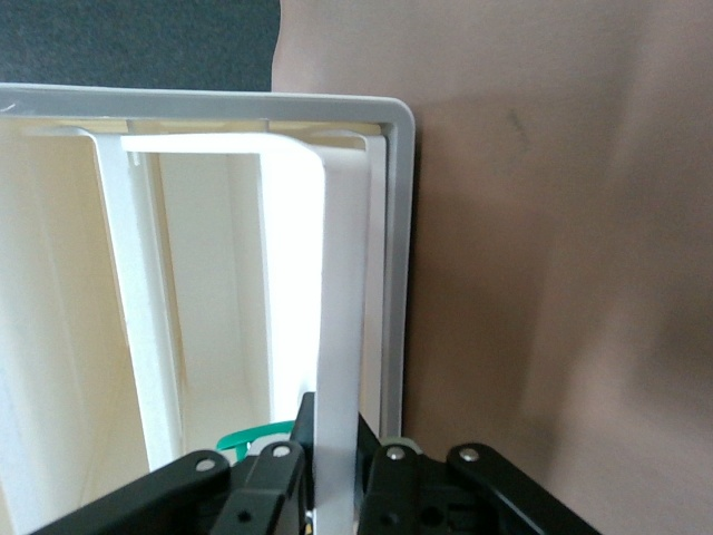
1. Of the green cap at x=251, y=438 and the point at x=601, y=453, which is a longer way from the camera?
The green cap at x=251, y=438.
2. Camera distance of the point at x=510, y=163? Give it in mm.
180 mm.
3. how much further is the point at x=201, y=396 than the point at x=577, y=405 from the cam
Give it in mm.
327 mm.
